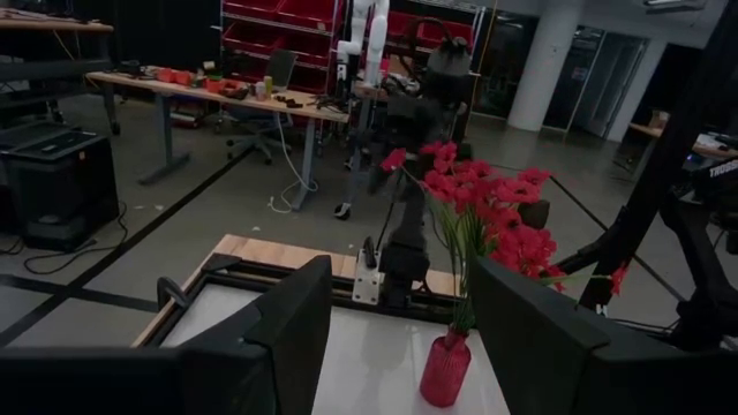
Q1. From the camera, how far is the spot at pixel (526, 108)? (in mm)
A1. Approx. 5934mm

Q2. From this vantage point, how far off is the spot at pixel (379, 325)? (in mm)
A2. Approx. 697mm

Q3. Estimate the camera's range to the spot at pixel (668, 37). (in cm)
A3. Approx. 552.1cm

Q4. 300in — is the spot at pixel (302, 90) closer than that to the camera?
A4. Yes

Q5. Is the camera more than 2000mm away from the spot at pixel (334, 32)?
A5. Yes

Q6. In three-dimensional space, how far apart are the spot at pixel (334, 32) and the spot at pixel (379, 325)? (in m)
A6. Approx. 3.598m

